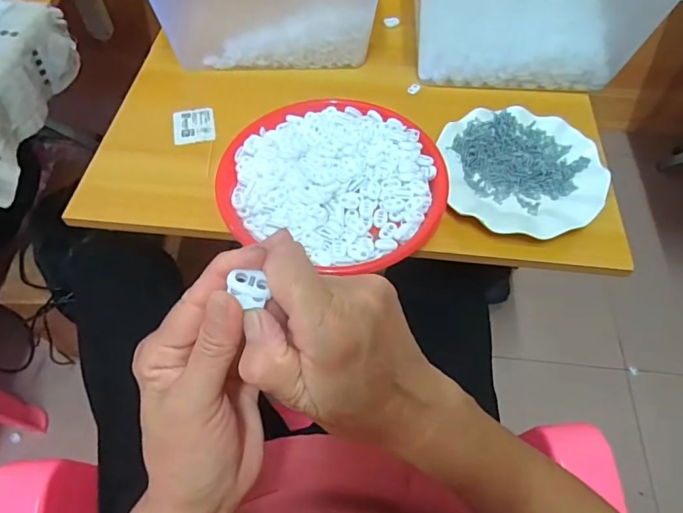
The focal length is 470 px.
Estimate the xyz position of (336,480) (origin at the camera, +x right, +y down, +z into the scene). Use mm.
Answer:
(-4, 168, 356)

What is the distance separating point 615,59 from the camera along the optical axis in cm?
57.3

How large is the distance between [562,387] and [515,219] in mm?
535

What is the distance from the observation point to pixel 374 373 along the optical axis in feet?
0.716

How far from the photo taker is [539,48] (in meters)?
0.611

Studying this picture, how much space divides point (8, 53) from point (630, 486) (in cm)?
113.6

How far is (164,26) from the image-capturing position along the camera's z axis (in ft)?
1.856

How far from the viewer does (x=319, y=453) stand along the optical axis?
14.82 inches

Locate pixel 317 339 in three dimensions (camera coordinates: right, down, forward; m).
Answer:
(-0.010, 0.036, 0.205)

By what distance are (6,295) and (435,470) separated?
758 mm

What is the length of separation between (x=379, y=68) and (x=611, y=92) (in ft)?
2.567

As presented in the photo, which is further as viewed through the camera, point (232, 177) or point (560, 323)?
point (560, 323)

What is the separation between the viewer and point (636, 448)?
80.1cm

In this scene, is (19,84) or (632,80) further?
(632,80)

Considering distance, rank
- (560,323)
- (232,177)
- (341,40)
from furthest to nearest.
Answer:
(560,323), (341,40), (232,177)

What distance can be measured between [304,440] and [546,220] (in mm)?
317

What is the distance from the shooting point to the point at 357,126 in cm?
51.9

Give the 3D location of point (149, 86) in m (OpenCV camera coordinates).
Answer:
(-0.247, -0.218, 0.609)

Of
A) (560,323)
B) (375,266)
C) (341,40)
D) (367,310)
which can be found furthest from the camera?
(560,323)

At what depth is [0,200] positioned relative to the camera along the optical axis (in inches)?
23.44

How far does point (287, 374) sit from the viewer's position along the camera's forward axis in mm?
208

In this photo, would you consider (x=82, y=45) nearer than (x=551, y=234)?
No

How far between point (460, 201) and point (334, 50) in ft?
0.856
